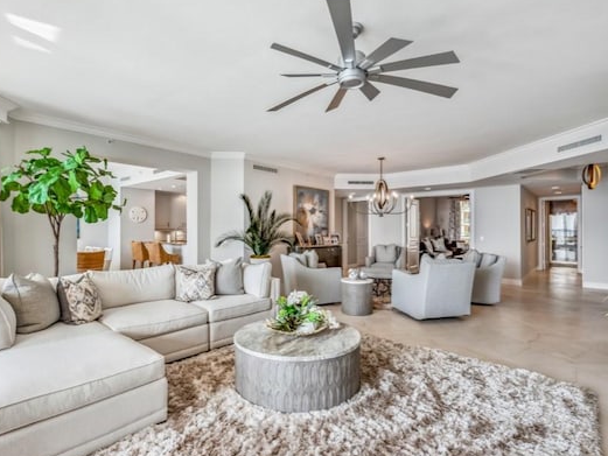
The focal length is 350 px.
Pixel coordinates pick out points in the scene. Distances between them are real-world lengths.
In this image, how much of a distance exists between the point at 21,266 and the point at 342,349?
13.5ft

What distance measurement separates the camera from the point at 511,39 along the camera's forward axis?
2.62m

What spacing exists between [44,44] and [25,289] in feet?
6.34

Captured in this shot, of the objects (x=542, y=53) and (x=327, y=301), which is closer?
(x=542, y=53)

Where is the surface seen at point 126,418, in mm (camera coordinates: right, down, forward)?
(-1093, 1171, 2127)

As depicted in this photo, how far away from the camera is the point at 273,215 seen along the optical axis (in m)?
6.68

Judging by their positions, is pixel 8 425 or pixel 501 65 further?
pixel 501 65

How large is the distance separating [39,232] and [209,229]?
2.58m

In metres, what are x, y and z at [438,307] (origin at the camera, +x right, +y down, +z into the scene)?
(1.82, 1.08, 4.74)

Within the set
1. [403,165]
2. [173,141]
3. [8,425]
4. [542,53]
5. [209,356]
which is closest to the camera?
[8,425]

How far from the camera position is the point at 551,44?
2.71m

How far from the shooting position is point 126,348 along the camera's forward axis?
240 cm

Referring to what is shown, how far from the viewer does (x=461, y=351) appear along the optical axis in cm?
367

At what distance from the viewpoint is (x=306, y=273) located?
5674 millimetres

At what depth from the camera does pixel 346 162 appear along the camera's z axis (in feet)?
23.8

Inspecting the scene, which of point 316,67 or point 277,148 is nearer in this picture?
point 316,67

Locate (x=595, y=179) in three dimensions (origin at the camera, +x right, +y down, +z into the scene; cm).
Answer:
(447, -75, 538)

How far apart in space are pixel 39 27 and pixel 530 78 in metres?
4.11

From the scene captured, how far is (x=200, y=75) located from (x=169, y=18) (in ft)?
2.91

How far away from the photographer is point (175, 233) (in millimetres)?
10663

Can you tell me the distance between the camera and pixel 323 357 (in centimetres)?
242

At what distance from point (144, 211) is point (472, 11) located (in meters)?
9.00

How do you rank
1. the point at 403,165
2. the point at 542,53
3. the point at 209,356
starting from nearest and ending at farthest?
1. the point at 542,53
2. the point at 209,356
3. the point at 403,165
